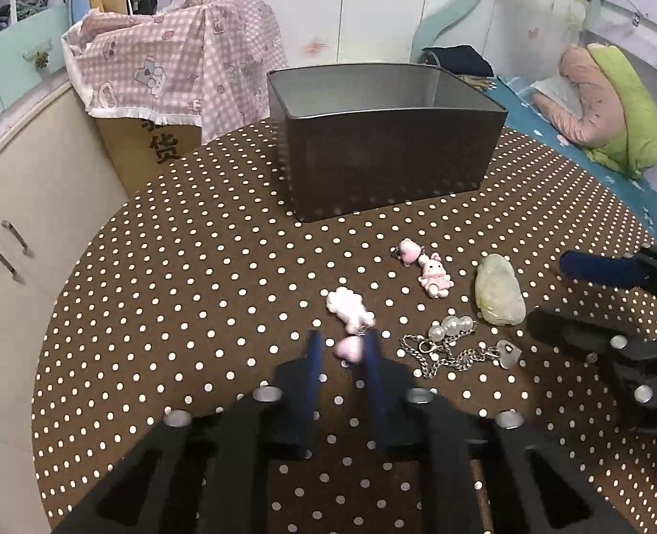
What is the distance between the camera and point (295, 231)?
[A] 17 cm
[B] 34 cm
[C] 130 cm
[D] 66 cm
[A] 17 cm
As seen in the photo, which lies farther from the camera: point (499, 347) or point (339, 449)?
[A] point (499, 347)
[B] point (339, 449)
[A] point (499, 347)
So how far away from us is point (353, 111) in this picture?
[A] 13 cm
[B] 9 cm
[A] 13 cm
